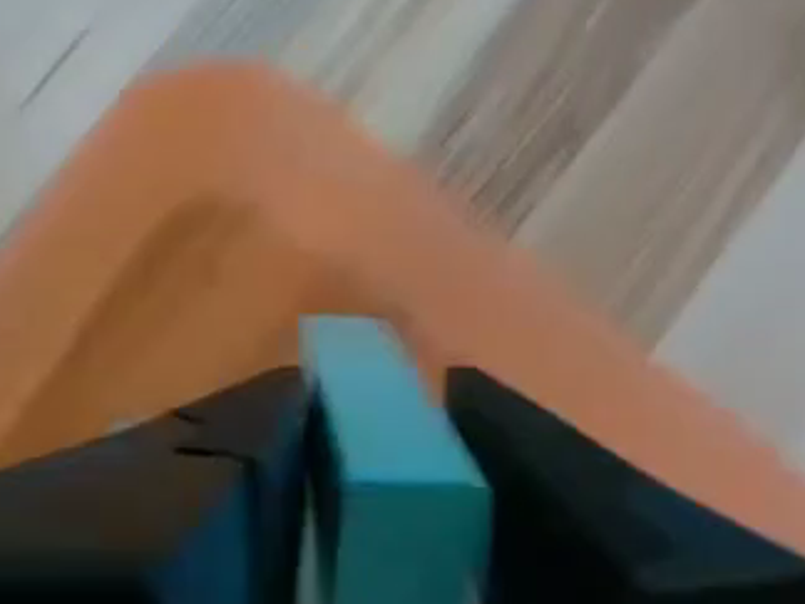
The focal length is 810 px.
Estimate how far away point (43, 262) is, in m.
0.175
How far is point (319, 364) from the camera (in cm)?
10.4
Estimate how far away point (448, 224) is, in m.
0.190
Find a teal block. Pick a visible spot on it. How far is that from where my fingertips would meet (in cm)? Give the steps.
Where the fingertips would meet: at (381, 407), depth: about 11.0 cm
Teal block: at (378, 495), depth: about 7.3 cm
Ahead = object depth - fingertip depth = 7.3 - 11.0 = -3.7 cm
Right of the fingertips: about -0.4 cm
Down from the fingertips: about 0.2 cm
Straight-line distance = sqrt(ahead^2 + right^2 + down^2) = sqrt((-3.7)^2 + (-0.4)^2 + 0.2^2) = 3.7 cm
